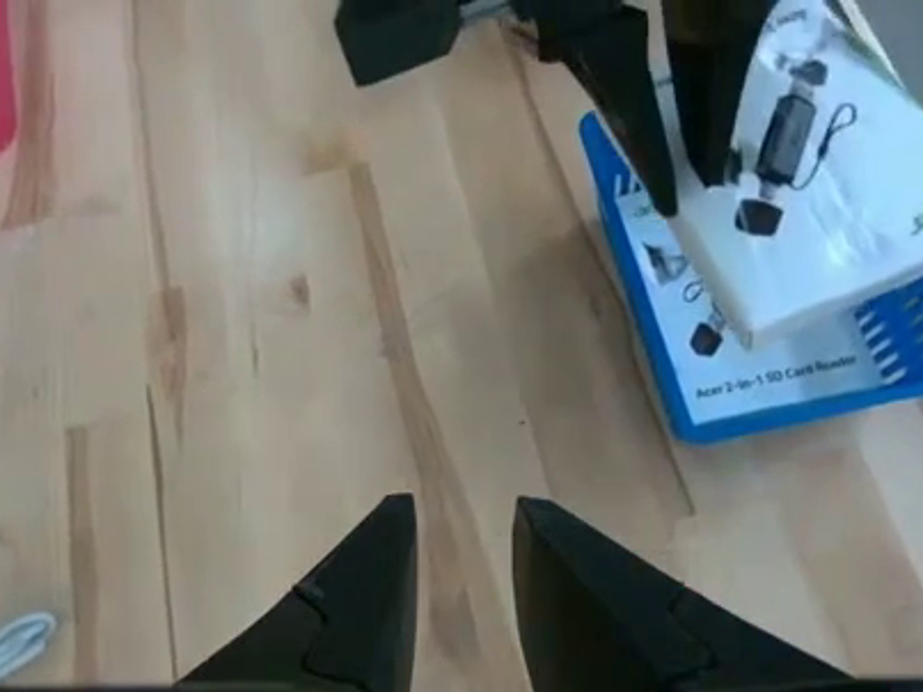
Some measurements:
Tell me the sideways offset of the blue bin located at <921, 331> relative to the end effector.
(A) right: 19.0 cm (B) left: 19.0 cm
(A) right: 19.0 cm
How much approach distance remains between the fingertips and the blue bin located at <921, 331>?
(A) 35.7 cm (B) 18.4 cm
(B) 18.4 cm
